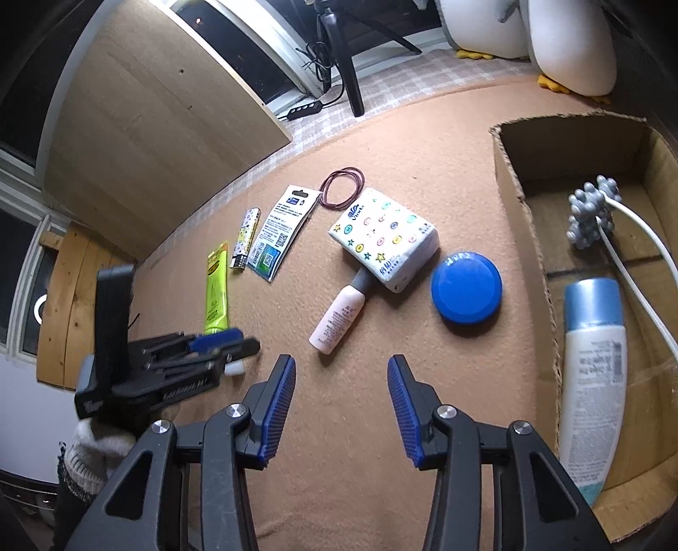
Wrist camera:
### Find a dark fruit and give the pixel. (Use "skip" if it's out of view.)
skip

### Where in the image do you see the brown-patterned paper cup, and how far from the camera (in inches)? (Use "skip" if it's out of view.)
skip

